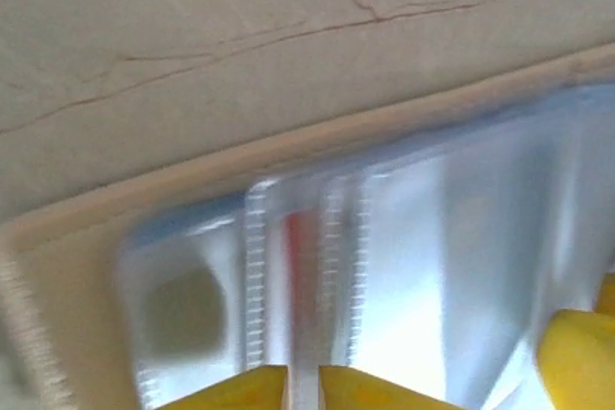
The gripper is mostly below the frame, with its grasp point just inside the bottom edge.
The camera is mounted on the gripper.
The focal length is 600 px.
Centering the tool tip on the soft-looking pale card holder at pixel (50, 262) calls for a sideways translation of 1.3in to the left.
